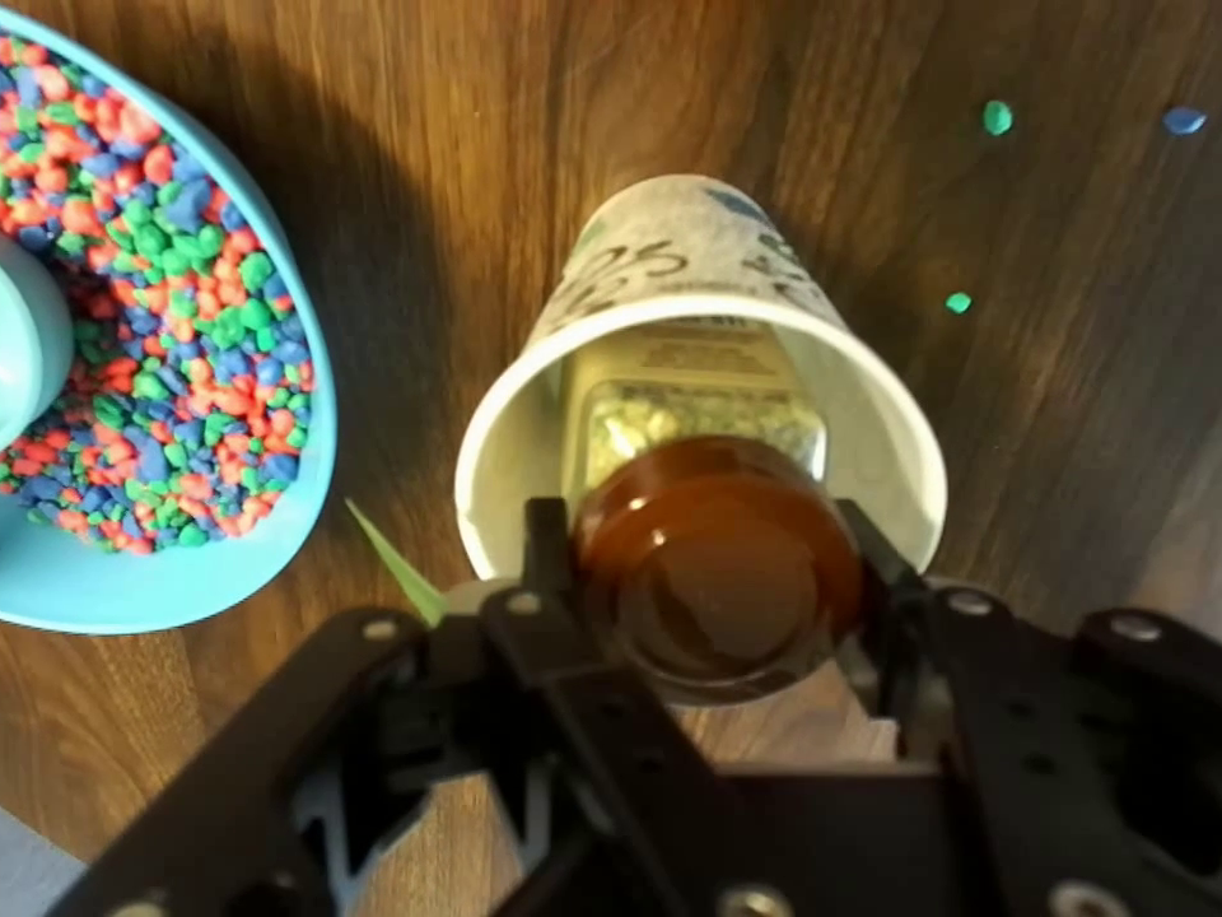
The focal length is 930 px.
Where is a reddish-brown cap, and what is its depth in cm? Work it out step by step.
Position in the image: (713, 562)
Edge pixels: (628, 462), (800, 679)
Apparent span = sqrt((800 - 628)^2 + (679 - 462)^2) = 277 px
Real span: about 4.3 cm
Depth = focal length * real span / apparent span = 930 * 4.3 / 277 = 14.4 cm
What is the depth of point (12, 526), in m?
0.290
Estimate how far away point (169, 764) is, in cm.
42.2
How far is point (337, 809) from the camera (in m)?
0.099
